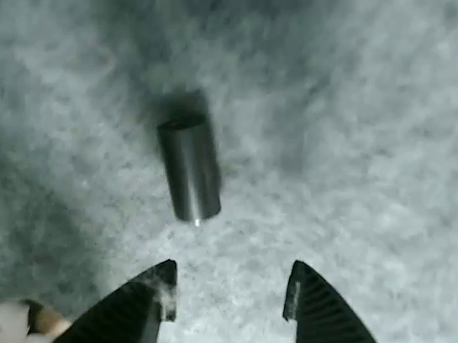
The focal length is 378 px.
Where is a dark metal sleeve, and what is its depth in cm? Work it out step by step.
Pixel: (188, 168)
Edge pixels: (181, 117), (203, 220)
Span in pixels = sqrt((203 - 181)^2 + (220 - 117)^2) = 105 px
True span ≈ 3.9 cm
Distance = focal length * true span / span in pixels = 378 * 3.9 / 105 = 14.0 cm
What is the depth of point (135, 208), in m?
0.152
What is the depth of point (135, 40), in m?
0.127
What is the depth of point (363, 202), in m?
0.142
